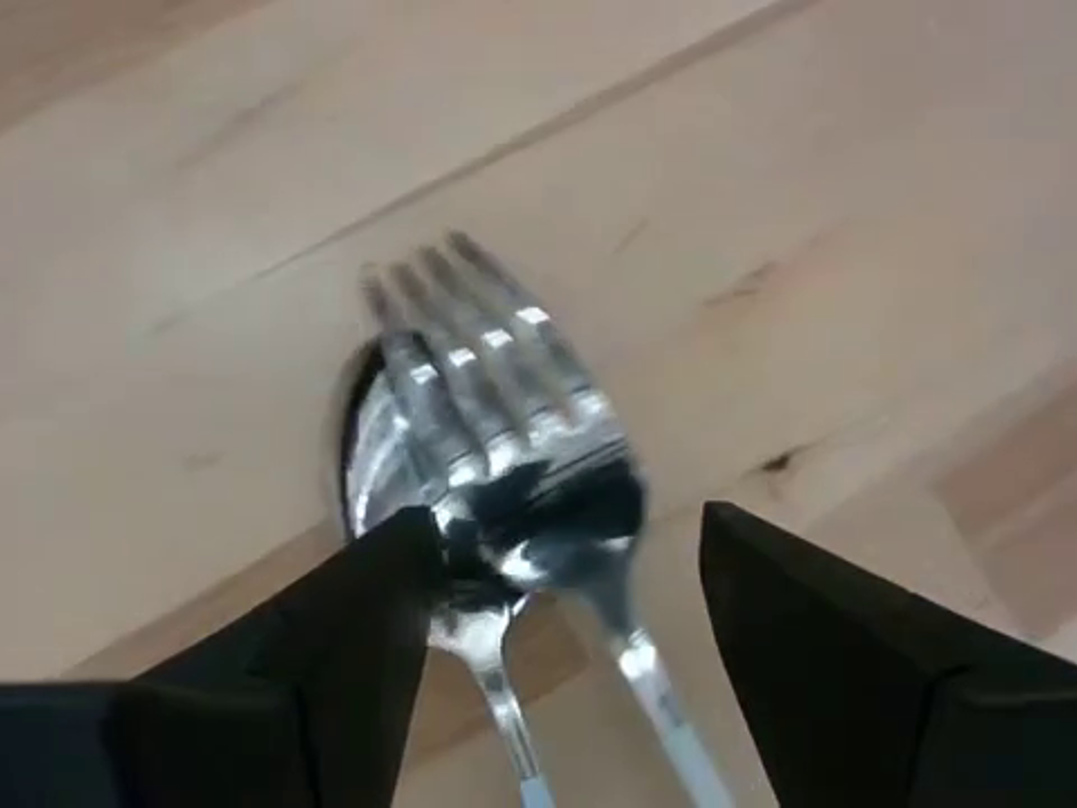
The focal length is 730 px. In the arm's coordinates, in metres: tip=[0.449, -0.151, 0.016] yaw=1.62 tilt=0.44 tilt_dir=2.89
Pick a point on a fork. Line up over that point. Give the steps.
Fork: at (496, 382)
Where the gripper would land: (547, 533)
Gap right in the image ~ -0.008 m
Gap up in the image ~ 0.024 m
Image right, in the arm's axes = (cos(yaw), sin(yaw)) = (cos(1.62), sin(1.62)) = (-0.049, 0.999)
Image up, in the arm's axes = (-sin(yaw), cos(yaw)) = (-0.999, -0.049)
Move = gap right * image right + gap up * image up = -0.008 * (-0.049, 0.999) + 0.024 * (-0.999, -0.049) = (-0.024, -0.009) m
Target = tip + move = (0.449, -0.151) + (-0.024, -0.009) = (0.425, -0.160) m
Length of the move = sqrt((-0.024)**2 + (-0.009)**2) = 0.026 m
Already lined up (within 0.02 m)? 0.026 >= 0.02, so no
